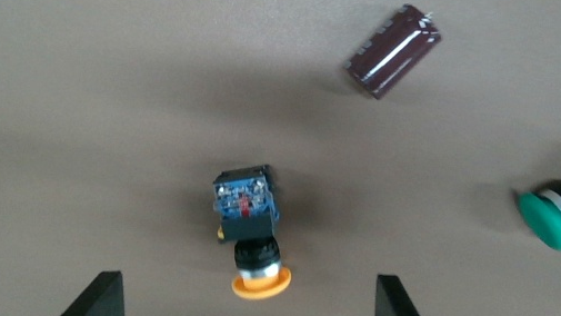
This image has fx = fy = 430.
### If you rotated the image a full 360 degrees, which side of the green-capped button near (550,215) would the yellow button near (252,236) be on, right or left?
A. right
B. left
B

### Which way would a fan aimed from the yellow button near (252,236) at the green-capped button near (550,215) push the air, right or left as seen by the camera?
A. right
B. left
A

